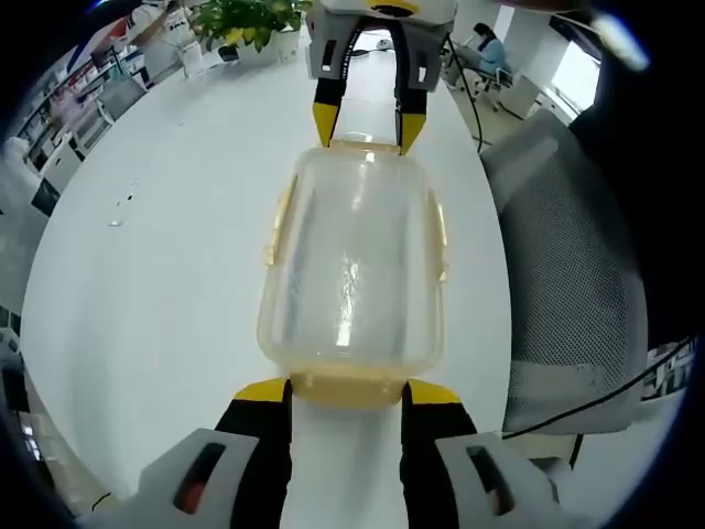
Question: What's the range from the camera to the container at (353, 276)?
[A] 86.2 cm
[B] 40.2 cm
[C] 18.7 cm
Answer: C

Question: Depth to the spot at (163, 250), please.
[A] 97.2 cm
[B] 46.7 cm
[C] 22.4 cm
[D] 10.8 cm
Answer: C

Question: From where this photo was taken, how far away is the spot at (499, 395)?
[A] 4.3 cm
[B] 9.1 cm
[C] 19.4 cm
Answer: C

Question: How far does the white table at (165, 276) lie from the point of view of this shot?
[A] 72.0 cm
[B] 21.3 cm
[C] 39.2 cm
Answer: B

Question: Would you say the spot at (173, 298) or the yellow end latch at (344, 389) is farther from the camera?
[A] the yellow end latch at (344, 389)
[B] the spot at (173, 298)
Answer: B

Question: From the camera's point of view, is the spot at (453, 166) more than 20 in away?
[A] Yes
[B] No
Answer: B

